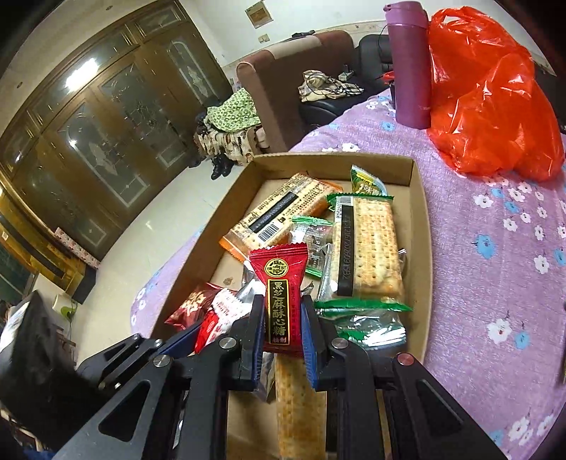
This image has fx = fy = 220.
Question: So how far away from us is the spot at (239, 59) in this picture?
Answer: Roughly 2044 mm.

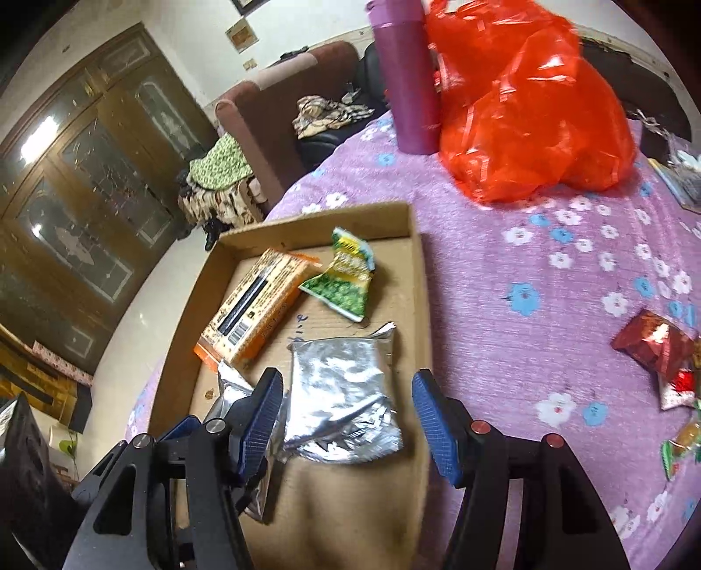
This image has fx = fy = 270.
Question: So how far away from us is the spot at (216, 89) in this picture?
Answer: Roughly 1905 mm.

